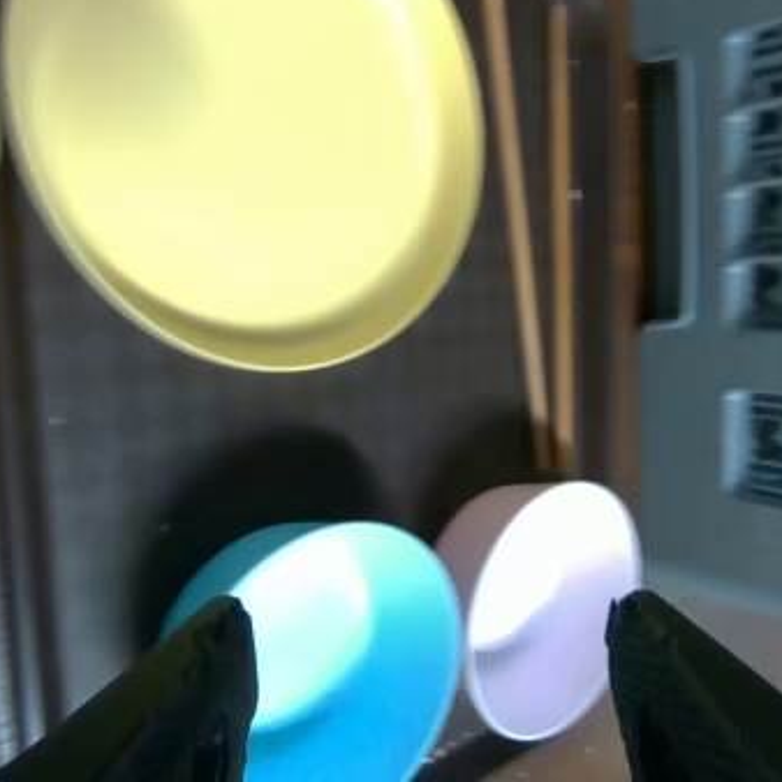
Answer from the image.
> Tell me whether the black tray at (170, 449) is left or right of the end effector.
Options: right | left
left
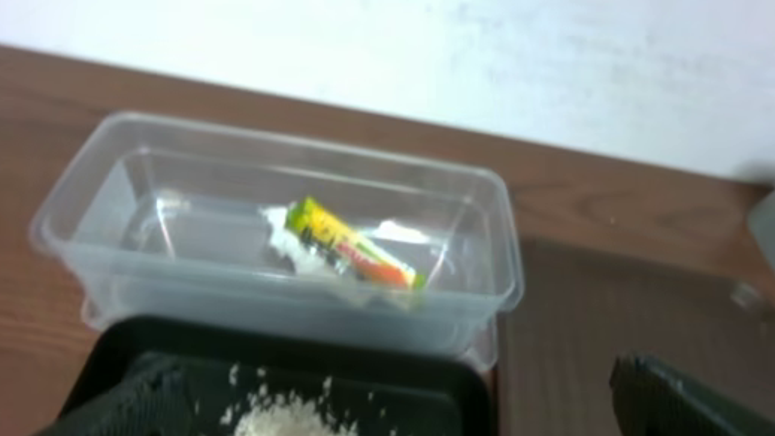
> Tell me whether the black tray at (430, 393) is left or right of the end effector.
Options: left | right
right
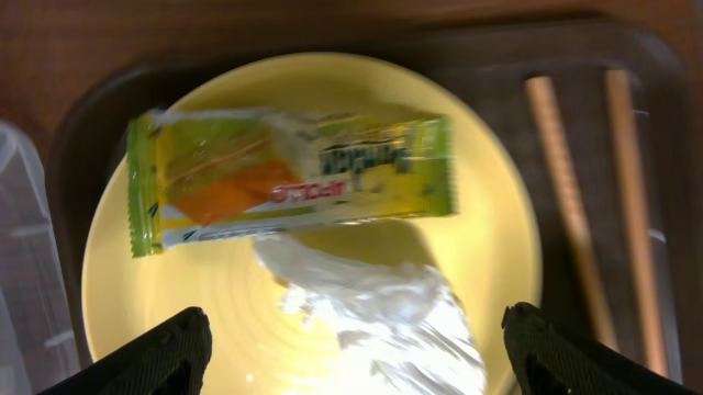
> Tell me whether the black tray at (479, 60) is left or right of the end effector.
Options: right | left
right
